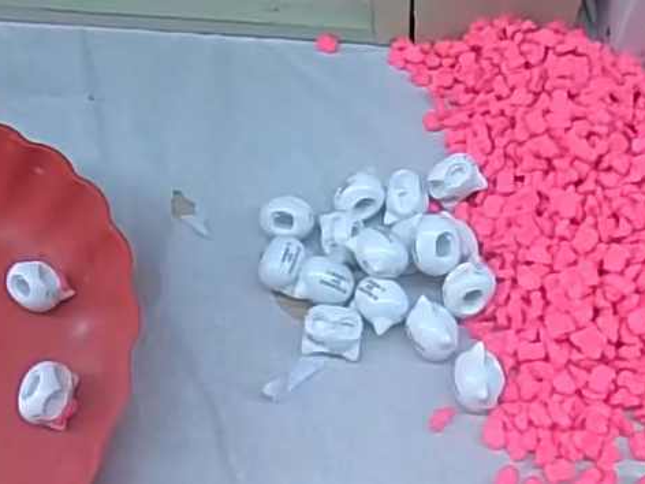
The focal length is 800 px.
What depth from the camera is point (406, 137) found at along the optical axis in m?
0.412

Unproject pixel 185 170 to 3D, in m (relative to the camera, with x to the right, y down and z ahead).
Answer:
(-0.070, -0.037, 0.409)

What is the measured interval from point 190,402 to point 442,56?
0.226 meters

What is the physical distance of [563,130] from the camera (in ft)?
1.183

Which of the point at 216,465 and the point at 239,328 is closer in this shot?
the point at 216,465

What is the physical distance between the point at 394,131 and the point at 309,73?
0.063 metres

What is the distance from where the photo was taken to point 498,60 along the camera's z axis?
1.317 feet

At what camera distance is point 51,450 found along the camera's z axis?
340mm

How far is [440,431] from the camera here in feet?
1.081

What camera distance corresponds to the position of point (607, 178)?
346mm

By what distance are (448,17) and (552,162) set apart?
4.45 inches

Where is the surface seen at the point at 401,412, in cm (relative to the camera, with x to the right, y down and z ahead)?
(3.3, 7.2, 33.5)

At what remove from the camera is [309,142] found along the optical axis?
0.416 m

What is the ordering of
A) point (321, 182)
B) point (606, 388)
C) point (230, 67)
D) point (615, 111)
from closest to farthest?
point (606, 388) → point (615, 111) → point (321, 182) → point (230, 67)

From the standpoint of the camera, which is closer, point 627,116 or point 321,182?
point 627,116

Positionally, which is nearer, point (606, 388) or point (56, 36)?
point (606, 388)

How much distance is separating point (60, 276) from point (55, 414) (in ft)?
0.224

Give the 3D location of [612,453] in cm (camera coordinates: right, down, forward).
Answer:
(11.7, 8.5, 31.8)

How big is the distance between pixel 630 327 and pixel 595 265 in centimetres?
2.9

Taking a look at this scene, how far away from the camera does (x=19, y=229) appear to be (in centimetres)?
39.4

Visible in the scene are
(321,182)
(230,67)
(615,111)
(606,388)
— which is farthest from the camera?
(230,67)

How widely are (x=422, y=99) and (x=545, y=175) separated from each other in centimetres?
9.2

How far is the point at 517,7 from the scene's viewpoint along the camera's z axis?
0.410 meters
